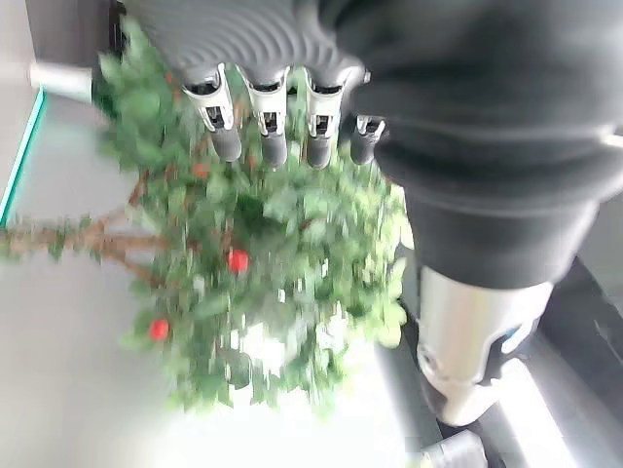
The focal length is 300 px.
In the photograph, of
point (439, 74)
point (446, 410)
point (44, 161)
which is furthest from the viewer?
point (44, 161)

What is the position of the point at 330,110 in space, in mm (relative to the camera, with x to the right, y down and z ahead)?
(6, -67, 142)

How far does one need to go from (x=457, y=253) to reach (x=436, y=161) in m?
0.02

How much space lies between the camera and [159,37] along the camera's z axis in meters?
0.07

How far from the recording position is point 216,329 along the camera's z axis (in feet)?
1.59

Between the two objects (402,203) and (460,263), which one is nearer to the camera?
(460,263)

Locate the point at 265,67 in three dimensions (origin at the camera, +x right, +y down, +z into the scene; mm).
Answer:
(-14, -51, 83)

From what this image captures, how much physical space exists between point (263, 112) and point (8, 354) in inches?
36.26

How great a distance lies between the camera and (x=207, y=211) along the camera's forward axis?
44.6cm

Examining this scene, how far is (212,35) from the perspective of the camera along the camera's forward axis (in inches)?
2.78

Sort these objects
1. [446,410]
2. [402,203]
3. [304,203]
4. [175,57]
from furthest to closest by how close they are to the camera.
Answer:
[402,203]
[304,203]
[446,410]
[175,57]

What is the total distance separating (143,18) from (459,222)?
8.4cm

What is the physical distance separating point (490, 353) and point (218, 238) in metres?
0.43

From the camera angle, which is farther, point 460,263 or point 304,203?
point 304,203

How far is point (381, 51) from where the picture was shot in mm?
56

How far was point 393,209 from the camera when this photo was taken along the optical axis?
58.2 centimetres

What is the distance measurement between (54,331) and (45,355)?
0.189 ft

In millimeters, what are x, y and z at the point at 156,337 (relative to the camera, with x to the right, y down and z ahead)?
(-248, 130, 468)

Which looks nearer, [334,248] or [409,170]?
[409,170]

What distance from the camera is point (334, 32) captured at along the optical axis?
64 millimetres

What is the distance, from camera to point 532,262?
0.06m

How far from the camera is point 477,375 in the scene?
0.09 meters

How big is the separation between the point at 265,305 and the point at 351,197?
20.2 centimetres
